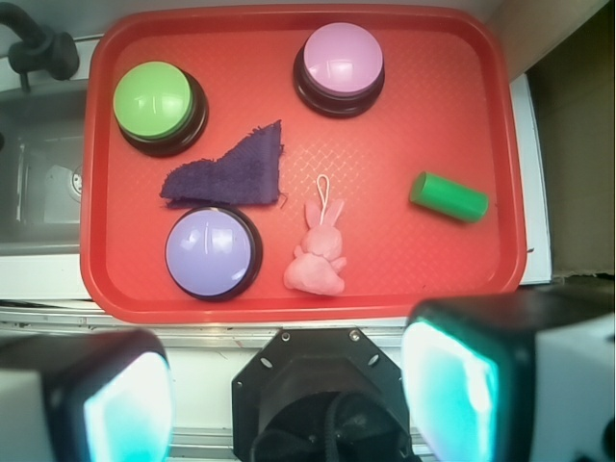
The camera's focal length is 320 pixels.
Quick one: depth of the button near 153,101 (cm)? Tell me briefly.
Along the camera's viewing axis, the button near 153,101 is 30.7 cm out.
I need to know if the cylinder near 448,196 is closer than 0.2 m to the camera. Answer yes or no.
No.
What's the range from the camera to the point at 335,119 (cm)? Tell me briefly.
From where the picture was taken, the point at 335,119 is about 34.2 cm away.
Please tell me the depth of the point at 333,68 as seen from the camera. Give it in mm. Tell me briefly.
The point at 333,68 appears at a camera distance of 309 mm.
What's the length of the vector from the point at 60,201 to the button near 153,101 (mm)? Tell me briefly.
The 3D distance between the point at 60,201 and the button near 153,101 comes to 166 mm.
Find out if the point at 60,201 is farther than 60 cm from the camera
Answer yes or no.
No.
